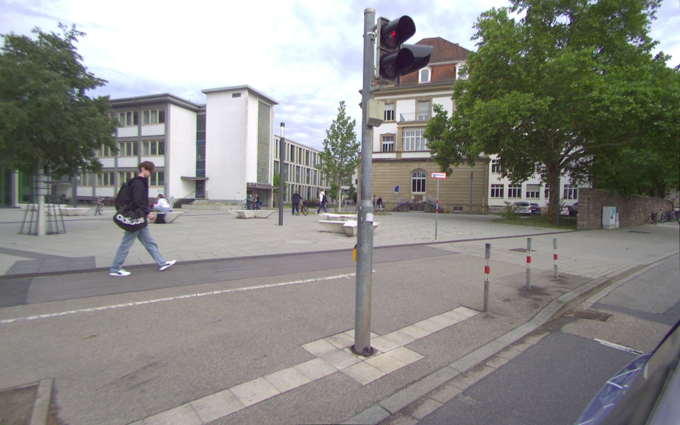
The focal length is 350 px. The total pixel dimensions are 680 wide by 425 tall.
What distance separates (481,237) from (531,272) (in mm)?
6521

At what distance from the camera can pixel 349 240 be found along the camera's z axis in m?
11.2

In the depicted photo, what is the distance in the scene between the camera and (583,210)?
19.7 m

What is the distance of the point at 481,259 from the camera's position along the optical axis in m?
8.74

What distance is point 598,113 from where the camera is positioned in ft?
59.6

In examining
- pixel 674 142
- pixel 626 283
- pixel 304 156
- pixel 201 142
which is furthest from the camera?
pixel 304 156

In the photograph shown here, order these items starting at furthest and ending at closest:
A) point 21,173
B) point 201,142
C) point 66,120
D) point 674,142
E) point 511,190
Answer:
1. point 511,190
2. point 201,142
3. point 674,142
4. point 21,173
5. point 66,120

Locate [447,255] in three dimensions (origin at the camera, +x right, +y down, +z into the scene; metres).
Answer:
(2.91, 1.18, 9.14)

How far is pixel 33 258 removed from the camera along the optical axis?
687 cm

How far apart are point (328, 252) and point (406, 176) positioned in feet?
109

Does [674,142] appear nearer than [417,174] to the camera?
Yes

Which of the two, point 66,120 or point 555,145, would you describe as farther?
point 555,145

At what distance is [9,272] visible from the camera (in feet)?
18.9

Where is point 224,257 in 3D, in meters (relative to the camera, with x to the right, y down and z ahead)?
(-2.47, 1.04, 7.78)

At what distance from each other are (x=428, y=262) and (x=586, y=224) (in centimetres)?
1650

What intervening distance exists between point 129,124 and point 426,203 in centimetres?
3384

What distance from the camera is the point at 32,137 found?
437 inches

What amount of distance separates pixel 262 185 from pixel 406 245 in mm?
30194

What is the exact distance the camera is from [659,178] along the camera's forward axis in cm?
4173

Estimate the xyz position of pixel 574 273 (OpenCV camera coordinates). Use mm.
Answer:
(4950, 1296, 7267)

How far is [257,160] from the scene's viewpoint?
4094 centimetres

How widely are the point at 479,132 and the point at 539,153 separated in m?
4.69

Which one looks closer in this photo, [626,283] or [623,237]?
[626,283]
